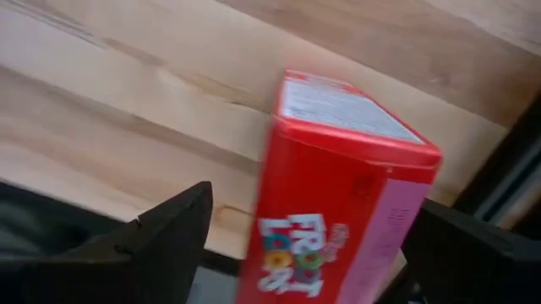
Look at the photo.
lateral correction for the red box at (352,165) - right
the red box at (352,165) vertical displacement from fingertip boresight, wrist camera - 2.6 cm up
